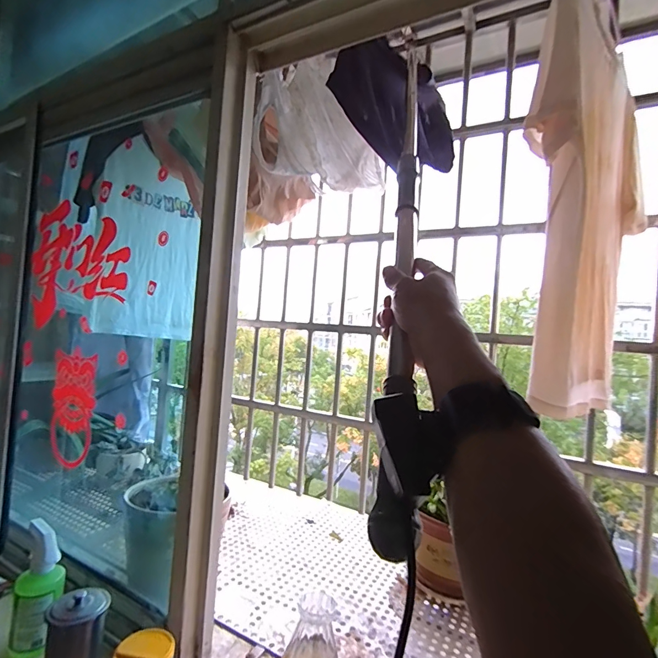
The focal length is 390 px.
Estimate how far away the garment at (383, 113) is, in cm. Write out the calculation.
Edge pixels: (355, 44), (441, 172)
Real size: about 34.8 cm
Apparent size = sqrt((441 - 355)^2 + (172 - 44)^2) = 154 px
Depth = focal length * real size / apparent size = 390 * 34.8 / 154 = 88.1 cm
